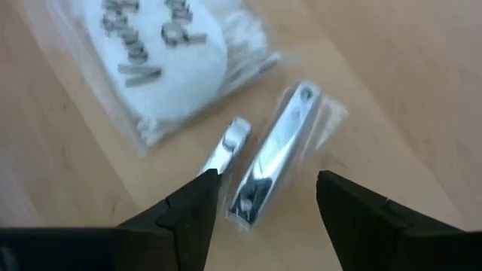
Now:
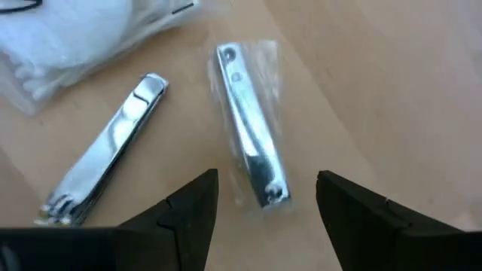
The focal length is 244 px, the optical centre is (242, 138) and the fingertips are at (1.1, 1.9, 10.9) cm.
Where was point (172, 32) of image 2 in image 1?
[256, 83]
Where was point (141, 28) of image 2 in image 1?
[232, 83]
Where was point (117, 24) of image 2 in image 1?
[214, 82]
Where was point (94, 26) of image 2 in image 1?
[196, 86]
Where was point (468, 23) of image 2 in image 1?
out of view
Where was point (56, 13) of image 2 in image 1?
[170, 81]
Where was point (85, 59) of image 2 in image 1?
[186, 111]
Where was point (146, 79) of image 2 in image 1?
[234, 126]
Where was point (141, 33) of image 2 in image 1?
[231, 87]
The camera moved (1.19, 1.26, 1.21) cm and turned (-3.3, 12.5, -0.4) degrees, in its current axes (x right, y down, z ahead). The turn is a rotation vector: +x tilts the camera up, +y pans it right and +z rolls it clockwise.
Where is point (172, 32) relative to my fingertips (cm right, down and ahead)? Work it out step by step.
Same point in image 1: (256, 83)
Lens distortion: small
Without the rotation = (256, 83) rotated by (3.3, -12.5, 0.4) degrees = (203, 67)
Shift in y = 67 − 32 = 35 px
Pixels from centre = 67 − 138 = -71 px
Depth = (focal length × move down − pixels from centre × move ahead) / shift = (244 × 1.26 − (-71) × 1.21) / 35 = (307.44 − (-85.91)) / 35 = 393.35 / 35 = 11.2 cm
Right of the camera = (x − centre x) × depth / focal length = (172 − 242) × 11.2 / 244 = -3.2 cm
Down from the camera = (y − centre y) × depth / focal length = (32 − 138) × 11.2 / 244 = -4.9 cm
From the fingertips = (right, down, depth) − fingertips = (-3.2, -4.9, 11.2) − (1.1, 1.9, 10.9) = (-4.3, -6.8, 0.3) cm
If I closed now, would that point be between the fingertips? no
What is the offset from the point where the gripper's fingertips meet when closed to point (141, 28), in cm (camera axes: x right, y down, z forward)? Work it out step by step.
Same point in image 1: (232, 83)
Lens distortion: small
Without the rotation = (232, 83) rotated by (3.3, -12.5, 0.4) degrees = (177, 66)
Shift in y = 66 − 28 = 38 px
Pixels from centre = 66 − 138 = -72 px
Depth = (focal length × move down − pixels from centre × move ahead) / shift = (244 × 1.26 − (-72) × 1.21) / 38 = (307.44 − (-87.12)) / 38 = 394.56 / 38 = 10.4 cm
Right of the camera = (x − centre x) × depth / focal length = (141 − 242) × 10.4 / 244 = -4.3 cm
Down from the camera = (y − centre y) × depth / focal length = (28 − 138) × 10.4 / 244 = -4.7 cm
From the fingertips = (right, down, depth) − fingertips = (-4.3, -4.7, 10.4) − (1.1, 1.9, 10.9) = (-5.4, -6.6, -0.5) cm
If I closed now, would that point be between the fingertips? no
